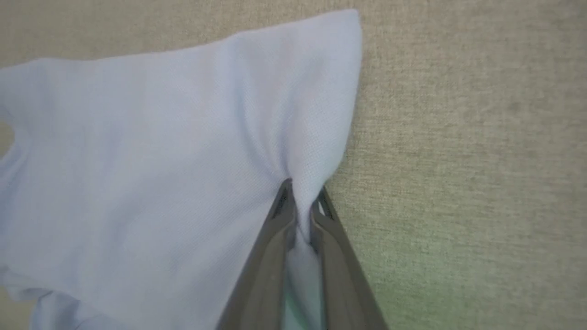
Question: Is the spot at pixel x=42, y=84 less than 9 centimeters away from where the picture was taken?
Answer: no

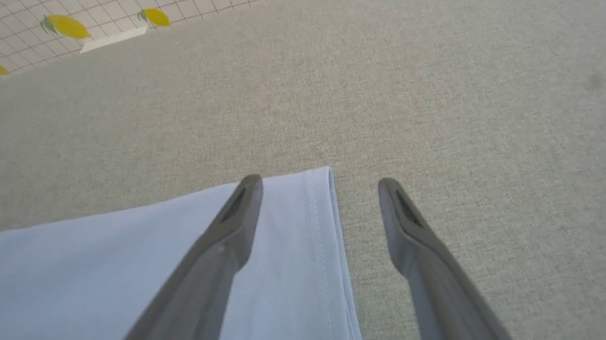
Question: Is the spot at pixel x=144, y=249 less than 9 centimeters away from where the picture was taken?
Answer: no

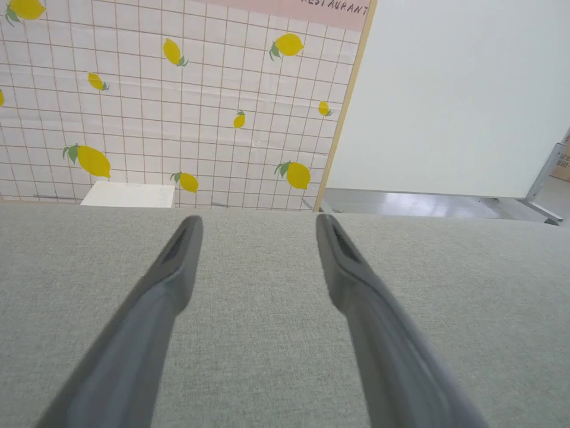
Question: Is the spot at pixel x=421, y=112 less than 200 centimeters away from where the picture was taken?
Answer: yes

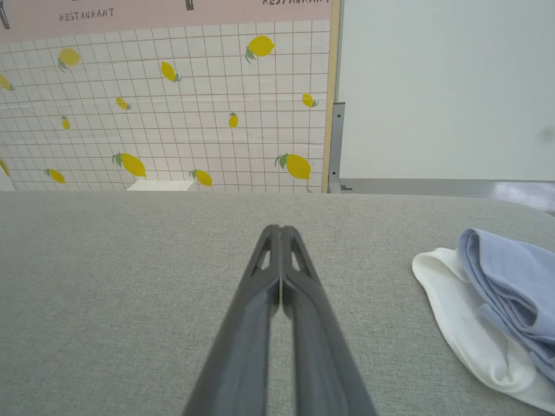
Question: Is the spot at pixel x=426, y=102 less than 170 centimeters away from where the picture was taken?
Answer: yes

